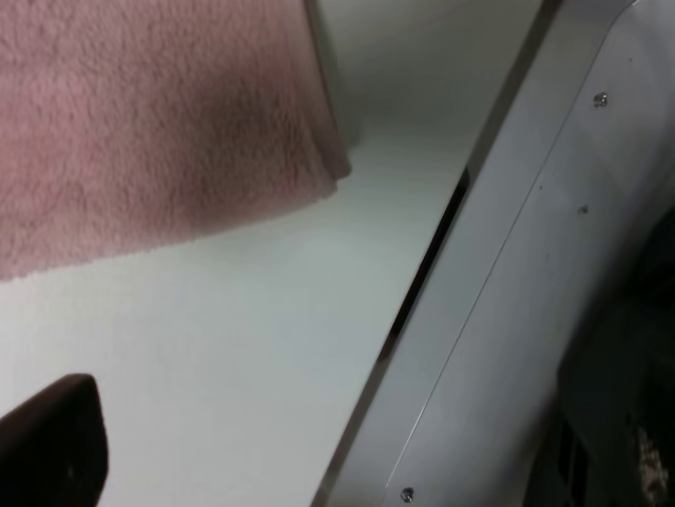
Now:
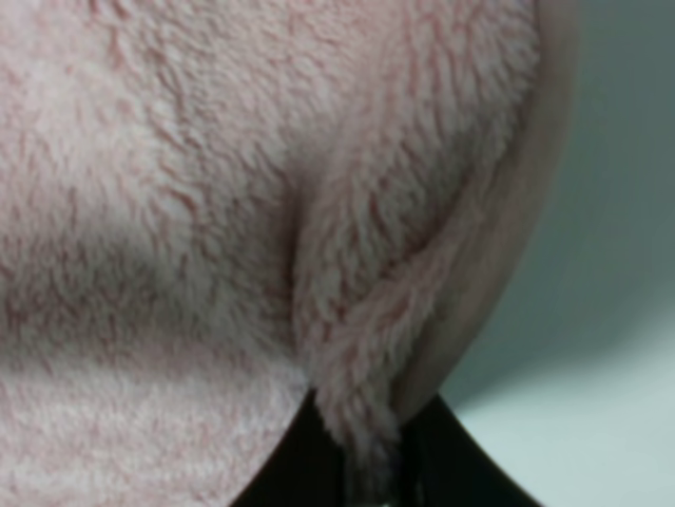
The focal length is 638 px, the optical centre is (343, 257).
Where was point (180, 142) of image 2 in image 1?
out of view
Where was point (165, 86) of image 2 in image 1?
out of view
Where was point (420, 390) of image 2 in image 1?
on the gripper
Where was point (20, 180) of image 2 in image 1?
out of view
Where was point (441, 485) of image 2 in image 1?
on the gripper
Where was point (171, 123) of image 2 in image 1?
out of view
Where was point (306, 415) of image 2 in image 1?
on the gripper
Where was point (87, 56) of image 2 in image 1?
out of view
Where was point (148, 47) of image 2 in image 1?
out of view
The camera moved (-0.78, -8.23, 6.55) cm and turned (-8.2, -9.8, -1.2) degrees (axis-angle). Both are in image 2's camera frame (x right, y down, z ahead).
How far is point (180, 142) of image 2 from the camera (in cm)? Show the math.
Same point in image 1: out of view, so can't triangulate
Estimated depth ≈ 10.1 cm
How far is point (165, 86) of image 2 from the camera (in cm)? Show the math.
Same point in image 1: out of view, so can't triangulate
Estimated depth ≈ 9.9 cm
